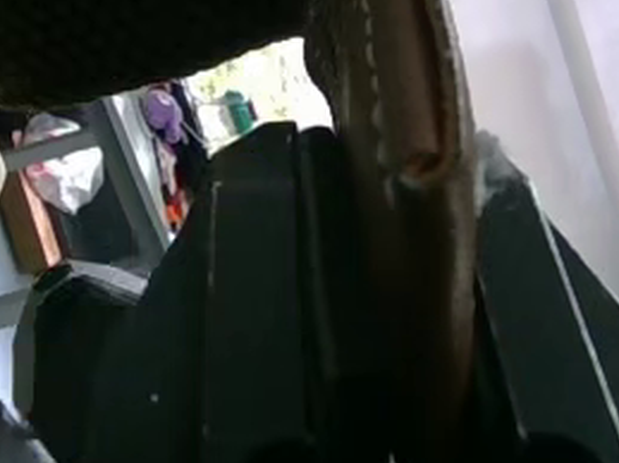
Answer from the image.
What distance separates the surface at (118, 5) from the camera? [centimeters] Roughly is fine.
11 centimeters.
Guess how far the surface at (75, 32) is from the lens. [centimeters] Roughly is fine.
About 11 centimeters.
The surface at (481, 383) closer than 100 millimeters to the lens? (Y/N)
Y
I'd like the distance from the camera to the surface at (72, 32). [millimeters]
Its depth is about 112 millimeters.
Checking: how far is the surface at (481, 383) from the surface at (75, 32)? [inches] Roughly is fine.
3 inches or so.
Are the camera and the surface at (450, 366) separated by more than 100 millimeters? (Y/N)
N
